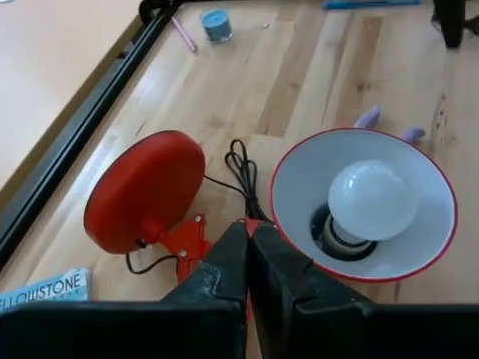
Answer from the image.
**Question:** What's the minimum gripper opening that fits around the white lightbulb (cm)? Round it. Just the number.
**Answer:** 6

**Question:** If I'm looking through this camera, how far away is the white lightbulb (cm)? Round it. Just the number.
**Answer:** 23

